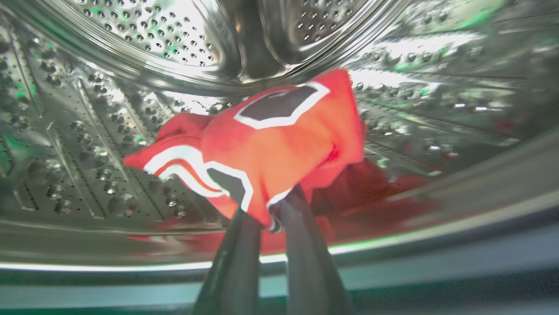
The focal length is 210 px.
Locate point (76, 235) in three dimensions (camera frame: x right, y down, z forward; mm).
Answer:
(-137, 57, 141)

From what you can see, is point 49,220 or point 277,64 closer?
point 49,220

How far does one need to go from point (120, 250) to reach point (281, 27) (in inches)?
12.69

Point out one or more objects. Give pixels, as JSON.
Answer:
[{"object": "red garment", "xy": [280, 139]}]

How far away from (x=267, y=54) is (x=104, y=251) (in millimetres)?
320

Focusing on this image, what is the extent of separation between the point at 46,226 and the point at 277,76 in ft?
1.108

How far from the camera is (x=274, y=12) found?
293 mm

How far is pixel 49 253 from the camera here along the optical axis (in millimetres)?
124

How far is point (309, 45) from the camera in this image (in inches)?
13.34

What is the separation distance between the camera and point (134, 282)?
0.132m

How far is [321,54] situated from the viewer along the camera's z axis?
0.347 m

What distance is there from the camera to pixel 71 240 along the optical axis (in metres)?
0.137

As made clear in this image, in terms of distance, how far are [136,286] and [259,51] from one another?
0.326m

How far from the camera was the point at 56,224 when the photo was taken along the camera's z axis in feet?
0.458

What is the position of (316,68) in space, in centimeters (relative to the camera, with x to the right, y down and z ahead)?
(6.4, -13.7, 35.4)

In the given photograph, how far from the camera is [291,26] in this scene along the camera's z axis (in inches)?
12.30

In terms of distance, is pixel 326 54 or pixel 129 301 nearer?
pixel 129 301
